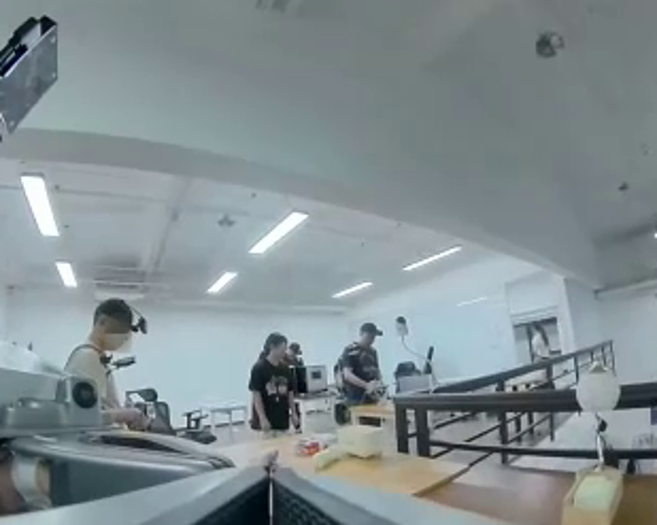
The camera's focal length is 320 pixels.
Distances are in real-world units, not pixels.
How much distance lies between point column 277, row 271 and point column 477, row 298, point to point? approximately 13.4 feet
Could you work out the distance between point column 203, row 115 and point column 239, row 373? approximately 18.9 feet
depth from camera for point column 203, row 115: approximately 4.9 feet
